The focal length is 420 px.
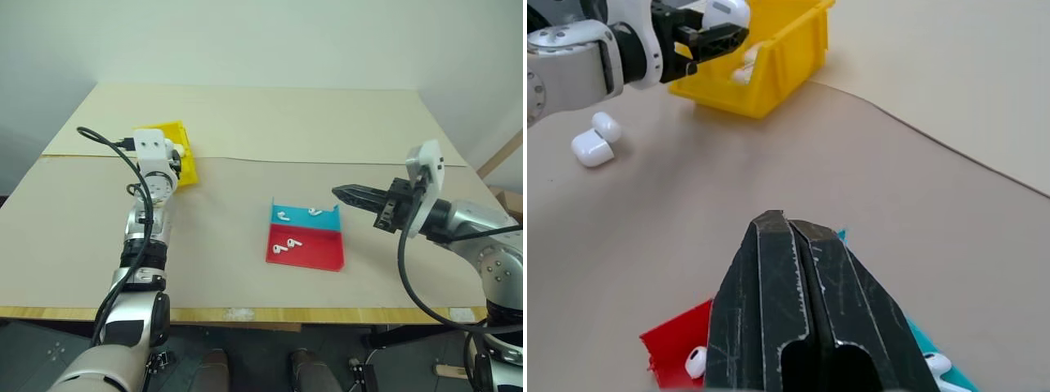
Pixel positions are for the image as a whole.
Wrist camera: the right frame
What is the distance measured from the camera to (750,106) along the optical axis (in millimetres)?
407

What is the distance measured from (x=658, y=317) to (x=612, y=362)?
0.126ft

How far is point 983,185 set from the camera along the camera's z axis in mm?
332

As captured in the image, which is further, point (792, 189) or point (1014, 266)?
point (792, 189)

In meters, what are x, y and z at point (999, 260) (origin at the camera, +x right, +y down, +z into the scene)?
(0.134, 0.042, 0.280)

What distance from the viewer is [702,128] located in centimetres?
43.6

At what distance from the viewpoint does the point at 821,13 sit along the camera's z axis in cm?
46.3

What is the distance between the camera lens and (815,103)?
1.464 ft

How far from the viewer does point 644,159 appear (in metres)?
0.41

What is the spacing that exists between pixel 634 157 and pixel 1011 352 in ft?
1.14

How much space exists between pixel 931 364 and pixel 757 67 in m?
0.30

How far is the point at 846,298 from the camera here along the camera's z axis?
66mm

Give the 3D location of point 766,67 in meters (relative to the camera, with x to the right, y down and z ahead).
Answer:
(-0.022, -0.123, 0.408)

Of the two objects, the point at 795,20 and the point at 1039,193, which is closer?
the point at 1039,193

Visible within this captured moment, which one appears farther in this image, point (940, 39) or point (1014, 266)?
point (940, 39)

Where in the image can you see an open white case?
[595, 138]

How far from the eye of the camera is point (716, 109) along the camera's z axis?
0.46 metres

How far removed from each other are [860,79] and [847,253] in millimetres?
426
